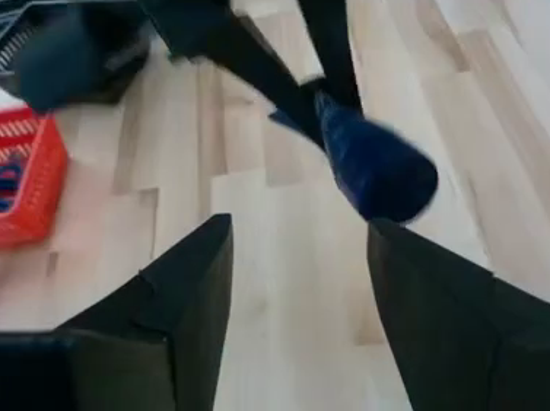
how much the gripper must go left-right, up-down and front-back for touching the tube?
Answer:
Move 26 millimeters right, 2 millimeters up and 35 millimeters forward.
